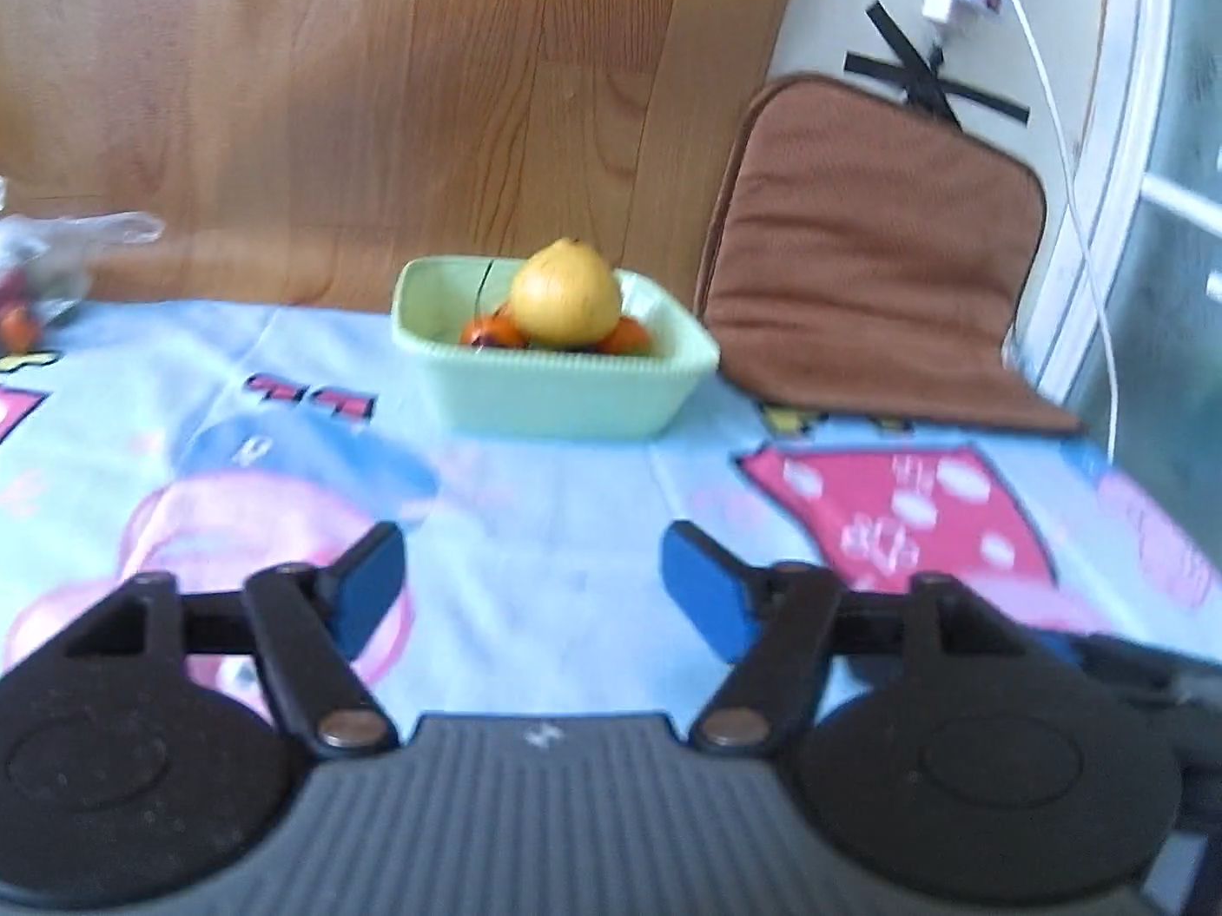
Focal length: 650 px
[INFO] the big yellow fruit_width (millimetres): 61
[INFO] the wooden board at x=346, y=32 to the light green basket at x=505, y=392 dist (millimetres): 297
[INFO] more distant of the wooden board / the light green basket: wooden board
